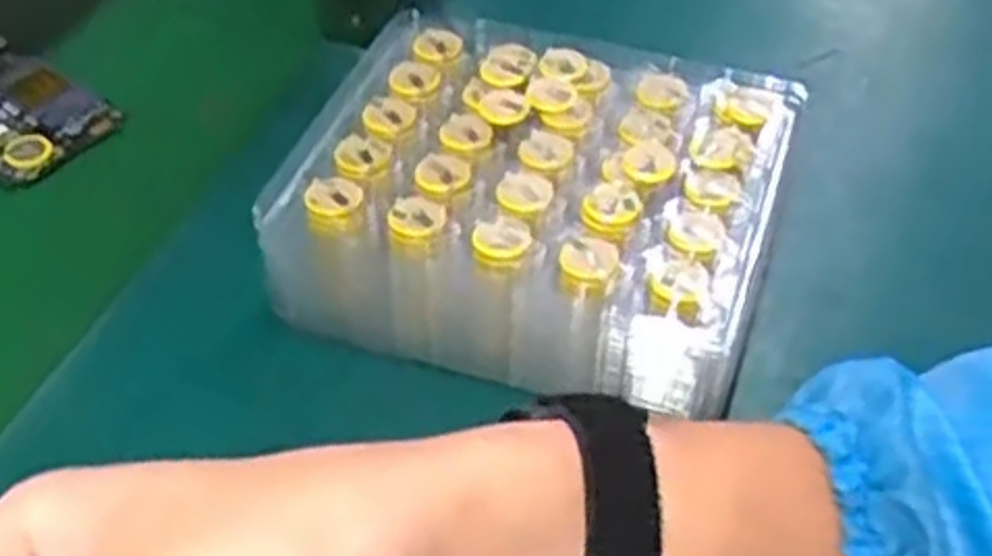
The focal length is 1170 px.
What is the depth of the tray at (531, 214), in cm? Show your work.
Opposite edges: (267, 183), (761, 276)
True span ≈ 19.3 cm
Apparent span = √((761 - 267)² + (276 - 183)²) = 503 px
Distance from the camera = focal length · true span / apparent span = 1170 · 19.3 / 503 = 44.9 cm
